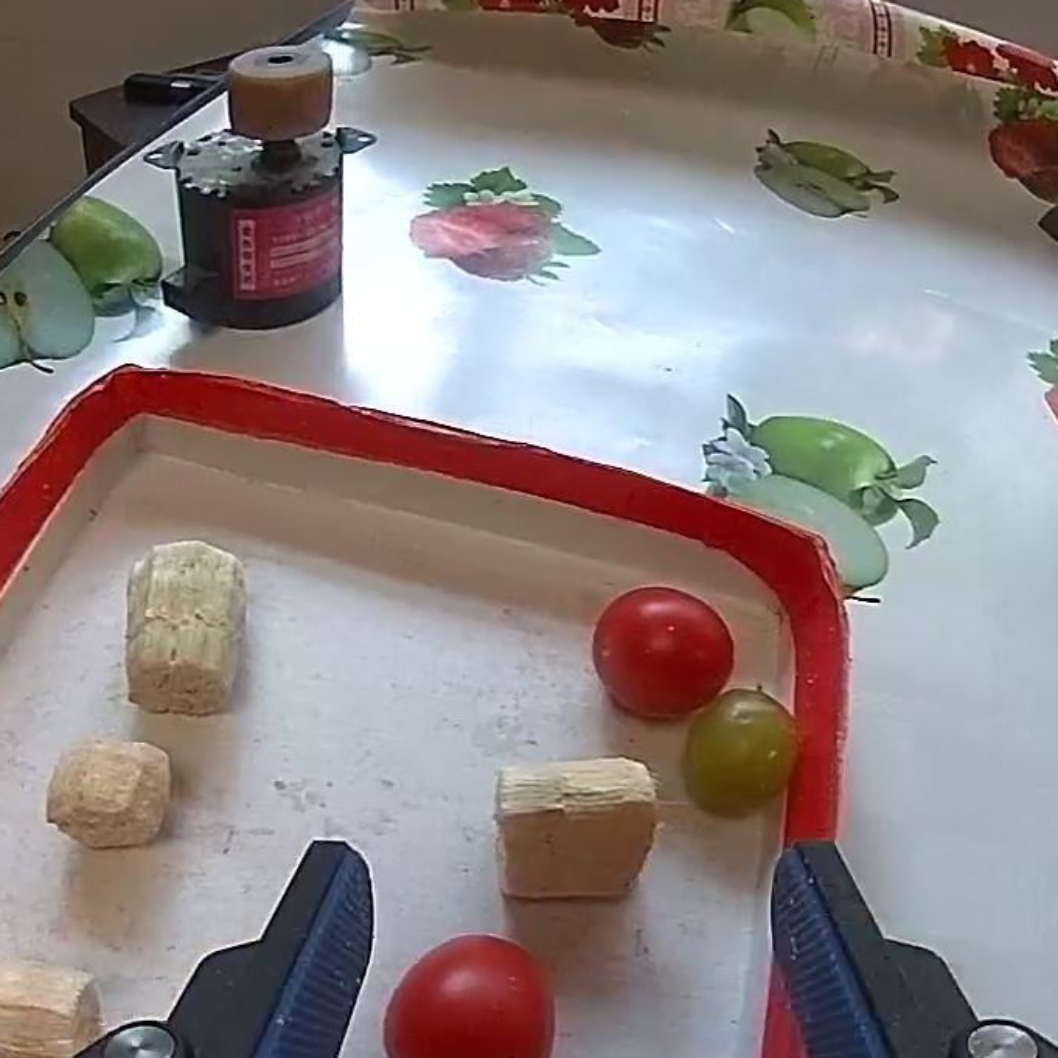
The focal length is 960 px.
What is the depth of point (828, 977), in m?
0.095
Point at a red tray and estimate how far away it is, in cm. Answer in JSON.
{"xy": [819, 591], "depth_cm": 23.5}
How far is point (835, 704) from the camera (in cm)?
21.1
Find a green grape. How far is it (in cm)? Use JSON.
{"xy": [738, 749], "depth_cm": 21.0}
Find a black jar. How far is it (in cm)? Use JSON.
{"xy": [255, 216], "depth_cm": 27.5}
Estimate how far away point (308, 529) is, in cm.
25.3
